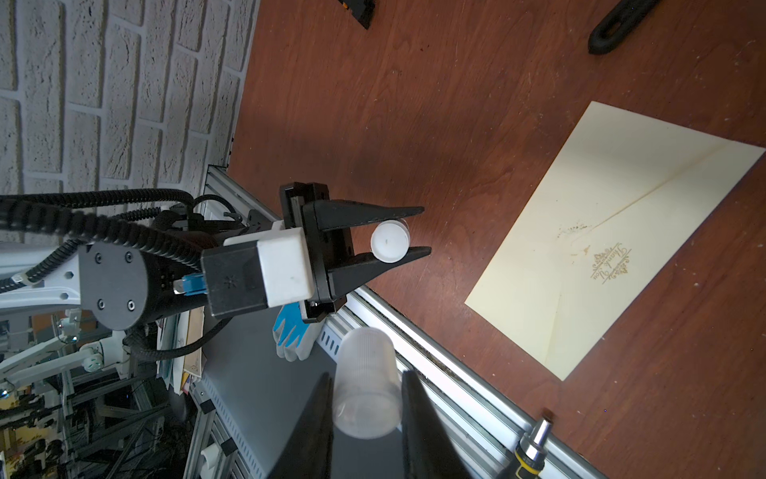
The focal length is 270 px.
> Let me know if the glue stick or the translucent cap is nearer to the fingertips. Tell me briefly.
Closest is the translucent cap.
